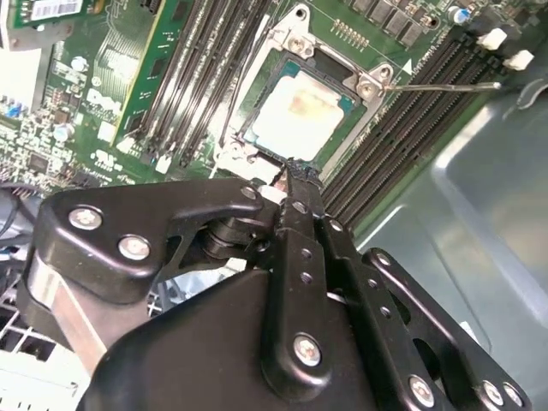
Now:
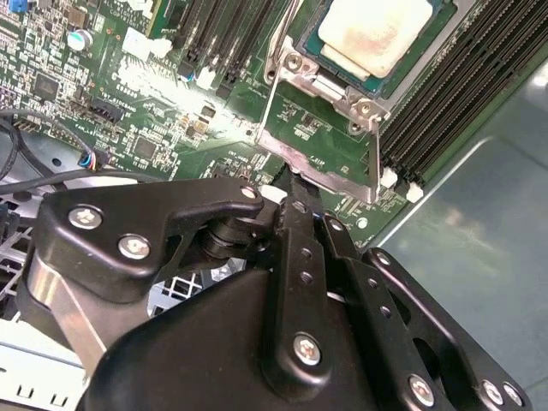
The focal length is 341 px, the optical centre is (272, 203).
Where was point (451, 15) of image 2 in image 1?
[363, 113]
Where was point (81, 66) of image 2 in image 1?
[66, 148]
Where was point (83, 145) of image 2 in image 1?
hidden
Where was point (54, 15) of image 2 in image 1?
[43, 113]
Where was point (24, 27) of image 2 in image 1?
[20, 121]
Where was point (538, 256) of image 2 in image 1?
hidden
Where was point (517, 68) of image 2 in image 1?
[422, 152]
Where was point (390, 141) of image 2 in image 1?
[323, 205]
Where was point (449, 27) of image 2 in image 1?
[363, 121]
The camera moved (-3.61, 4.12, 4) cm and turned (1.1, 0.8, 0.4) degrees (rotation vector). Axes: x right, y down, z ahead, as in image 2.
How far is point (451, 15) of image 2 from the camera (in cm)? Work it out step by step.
Match in image 1: (363, 113)
Lens distortion: small
With the camera's turn undone = (363, 113) rotated by (-1.1, -0.8, -0.4) degrees = (357, 120)
Disparity in y = 120 - 15 = 105 px
Pixels from centre = 120 - 203 = -83 px
Depth = (focal length * move down - pixels from centre * move ahead) / disparity = (341 * 4.12 - (-83) * 4) / 105 = (1404.92 - (-332)) / 105 = 1736.92 / 105 = 16.5 cm
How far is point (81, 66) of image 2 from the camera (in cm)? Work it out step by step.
Match in image 1: (66, 148)
Lens distortion: small
With the camera's turn undone = (66, 148) rotated by (-1.1, -0.8, -0.4) degrees = (60, 156)
Disparity in y = 156 - 66 = 90 px
Pixels from centre = 156 - 203 = -47 px
Depth = (focal length * move down - pixels from centre * move ahead) / disparity = (341 * 4.12 - (-47) * 4) / 90 = (1404.92 - (-188)) / 90 = 1592.92 / 90 = 17.7 cm
